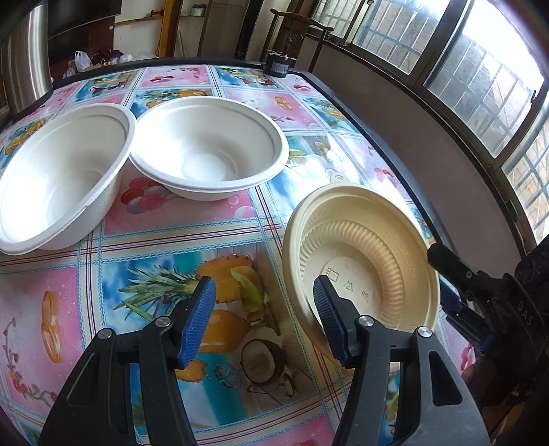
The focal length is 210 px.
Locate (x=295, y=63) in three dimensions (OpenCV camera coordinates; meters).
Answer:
(0.250, -1.245, 1.274)

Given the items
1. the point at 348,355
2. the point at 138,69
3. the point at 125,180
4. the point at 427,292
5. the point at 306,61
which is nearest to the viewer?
the point at 348,355

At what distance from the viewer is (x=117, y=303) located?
0.108 metres

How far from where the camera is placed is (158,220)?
148 mm

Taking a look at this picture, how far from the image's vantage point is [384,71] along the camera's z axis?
2.615 ft

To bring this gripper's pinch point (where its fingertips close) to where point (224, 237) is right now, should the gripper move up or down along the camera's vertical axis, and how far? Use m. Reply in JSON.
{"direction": "up", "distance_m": 0.025}

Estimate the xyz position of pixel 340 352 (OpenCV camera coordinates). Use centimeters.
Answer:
(2.9, 4.8, 6.6)

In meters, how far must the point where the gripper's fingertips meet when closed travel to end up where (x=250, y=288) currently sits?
0.017

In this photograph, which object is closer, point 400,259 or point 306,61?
point 400,259

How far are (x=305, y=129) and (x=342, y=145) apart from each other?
60 mm

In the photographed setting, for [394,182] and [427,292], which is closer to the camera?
[427,292]

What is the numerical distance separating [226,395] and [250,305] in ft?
0.216

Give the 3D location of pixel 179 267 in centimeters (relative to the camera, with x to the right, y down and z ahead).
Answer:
(-5.7, 2.9, 13.5)

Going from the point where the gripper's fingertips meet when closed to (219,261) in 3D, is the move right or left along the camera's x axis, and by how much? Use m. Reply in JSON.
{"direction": "left", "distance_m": 0.031}

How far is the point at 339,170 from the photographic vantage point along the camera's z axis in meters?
0.246

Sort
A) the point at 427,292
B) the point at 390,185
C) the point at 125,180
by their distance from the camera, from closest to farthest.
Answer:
the point at 427,292 < the point at 125,180 < the point at 390,185

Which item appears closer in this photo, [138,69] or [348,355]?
[348,355]

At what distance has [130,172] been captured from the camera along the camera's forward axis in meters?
0.163

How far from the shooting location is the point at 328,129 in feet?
0.983

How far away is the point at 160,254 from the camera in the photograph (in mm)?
135

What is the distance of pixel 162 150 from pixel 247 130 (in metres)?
0.083

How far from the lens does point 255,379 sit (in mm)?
109

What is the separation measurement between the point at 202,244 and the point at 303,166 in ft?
0.485

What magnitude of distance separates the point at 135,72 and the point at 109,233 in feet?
1.306

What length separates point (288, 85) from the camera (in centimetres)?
39.6

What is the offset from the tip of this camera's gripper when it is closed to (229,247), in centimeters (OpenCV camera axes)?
(-2.5, -1.8, 2.4)

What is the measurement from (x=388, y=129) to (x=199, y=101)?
111.0cm
